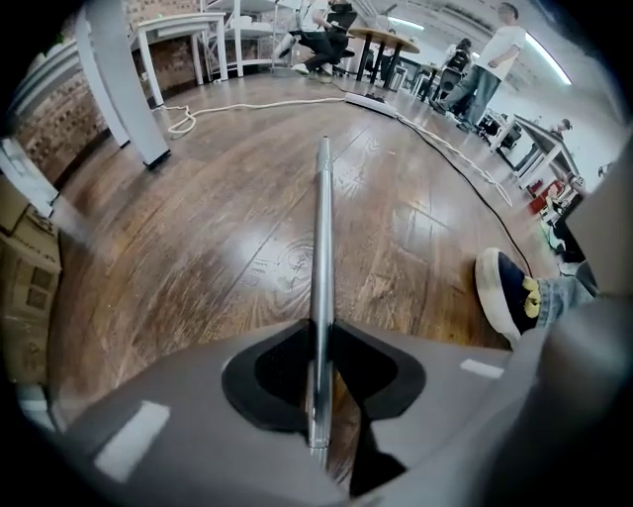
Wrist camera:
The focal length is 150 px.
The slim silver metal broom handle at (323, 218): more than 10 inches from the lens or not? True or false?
False
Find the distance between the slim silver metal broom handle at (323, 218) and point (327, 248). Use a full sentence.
The 3D distance between the slim silver metal broom handle at (323, 218) and point (327, 248) comes to 32 millimeters.
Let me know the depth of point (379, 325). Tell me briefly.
Point (379, 325) is at a depth of 116 millimeters.
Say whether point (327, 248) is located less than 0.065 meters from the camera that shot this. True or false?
False
